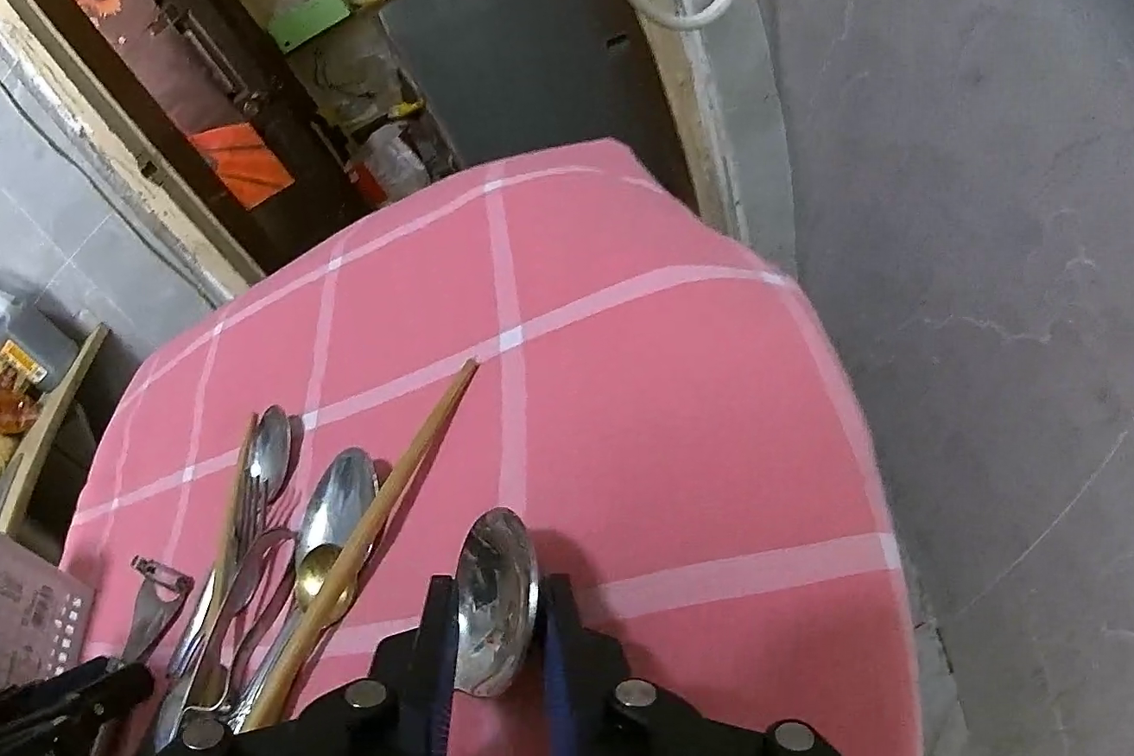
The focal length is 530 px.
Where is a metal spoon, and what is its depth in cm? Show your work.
Pixel: (498, 570)
Endpoints: (496, 695), (498, 508)
Apparent size = sqrt((498 - 496)**2 + (695 - 508)**2) = 187 px
Real size ~ 4.4 cm
Depth = focal length * real size / apparent size = 530 * 4.4 / 187 = 12.5 cm
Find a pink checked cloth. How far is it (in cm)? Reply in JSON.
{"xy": [657, 407], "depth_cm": 14.5}
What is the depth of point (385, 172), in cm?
138.7
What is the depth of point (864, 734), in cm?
8.0
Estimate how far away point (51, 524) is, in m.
0.650
